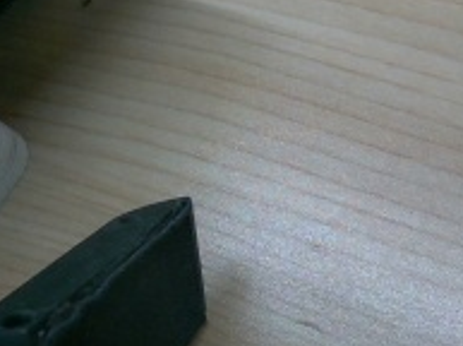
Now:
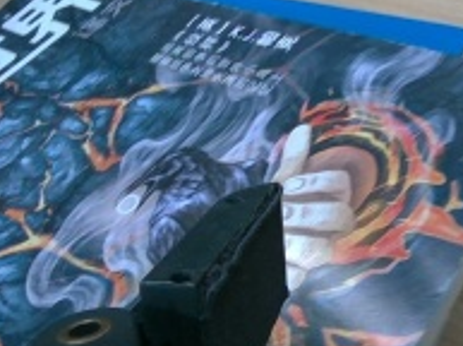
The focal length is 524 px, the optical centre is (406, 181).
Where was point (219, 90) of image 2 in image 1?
out of view
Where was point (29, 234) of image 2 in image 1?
out of view
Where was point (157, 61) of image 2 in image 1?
out of view
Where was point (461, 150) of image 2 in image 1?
out of view
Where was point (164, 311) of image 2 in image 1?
on the gripper
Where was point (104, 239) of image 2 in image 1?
out of view
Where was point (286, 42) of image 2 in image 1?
out of view
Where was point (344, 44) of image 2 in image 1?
out of view
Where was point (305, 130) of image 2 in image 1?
out of view
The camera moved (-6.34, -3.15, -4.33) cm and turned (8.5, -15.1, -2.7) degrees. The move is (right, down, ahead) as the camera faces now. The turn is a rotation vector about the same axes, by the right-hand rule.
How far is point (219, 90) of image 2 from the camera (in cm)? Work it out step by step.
Match in image 1: out of view, so can't triangulate
Depth by eye ~ 17.8 cm
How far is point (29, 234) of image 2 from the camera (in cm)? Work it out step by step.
Match in image 1: out of view, so can't triangulate
Depth by eye ~ 15.4 cm
